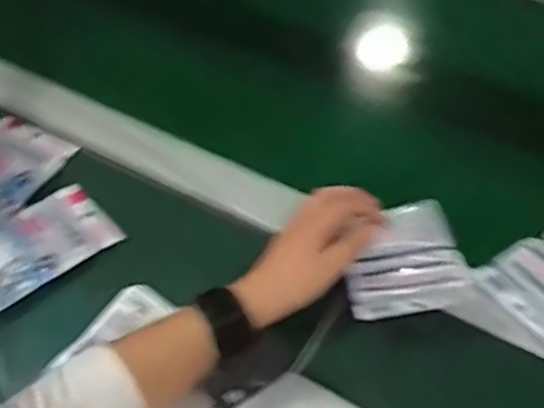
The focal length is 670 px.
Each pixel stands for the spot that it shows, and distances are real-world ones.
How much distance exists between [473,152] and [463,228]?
9.8cm

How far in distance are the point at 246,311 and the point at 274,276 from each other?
3.6cm

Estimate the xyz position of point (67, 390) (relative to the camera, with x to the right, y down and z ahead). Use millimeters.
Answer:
(-144, 132, 475)

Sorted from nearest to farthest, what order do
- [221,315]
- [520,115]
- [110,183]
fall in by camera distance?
1. [221,315]
2. [110,183]
3. [520,115]

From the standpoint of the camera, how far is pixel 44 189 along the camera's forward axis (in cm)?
70.4

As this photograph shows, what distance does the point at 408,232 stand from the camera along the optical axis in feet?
1.950

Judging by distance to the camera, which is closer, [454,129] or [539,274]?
[539,274]

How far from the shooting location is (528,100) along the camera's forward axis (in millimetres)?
802

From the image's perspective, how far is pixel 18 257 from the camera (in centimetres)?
63.4

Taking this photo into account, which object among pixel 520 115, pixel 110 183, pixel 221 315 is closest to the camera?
pixel 221 315

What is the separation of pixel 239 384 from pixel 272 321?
0.205ft

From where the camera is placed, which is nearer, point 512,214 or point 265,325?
point 265,325

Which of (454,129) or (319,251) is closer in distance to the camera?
(319,251)

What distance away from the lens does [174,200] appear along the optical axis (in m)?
0.746

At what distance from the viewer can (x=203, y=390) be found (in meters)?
0.503

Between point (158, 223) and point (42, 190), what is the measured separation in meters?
0.127

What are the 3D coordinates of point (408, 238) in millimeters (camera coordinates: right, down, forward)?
(122, 31, 590)

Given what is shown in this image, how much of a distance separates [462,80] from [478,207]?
16.1 cm

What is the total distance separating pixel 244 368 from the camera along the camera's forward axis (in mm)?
501

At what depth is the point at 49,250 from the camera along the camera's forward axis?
2.112 feet

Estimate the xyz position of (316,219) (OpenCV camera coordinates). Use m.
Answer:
(0.038, 0.013, 0.562)

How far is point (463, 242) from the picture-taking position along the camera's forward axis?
0.850 meters

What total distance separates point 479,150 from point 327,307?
37.6cm
